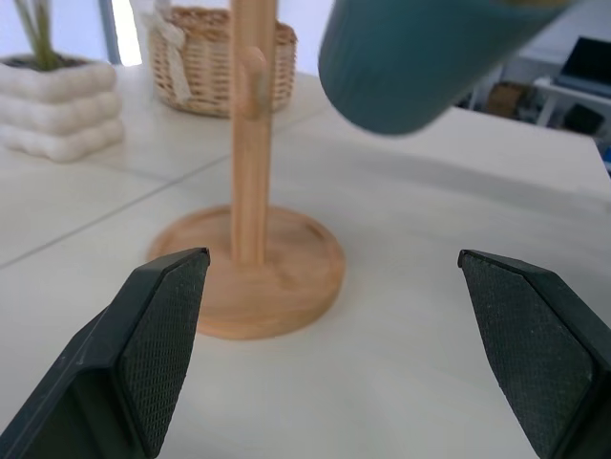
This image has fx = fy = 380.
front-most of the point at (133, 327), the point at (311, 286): point at (133, 327)
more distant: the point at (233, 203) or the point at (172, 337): point at (233, 203)
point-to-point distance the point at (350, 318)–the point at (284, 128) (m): 0.320
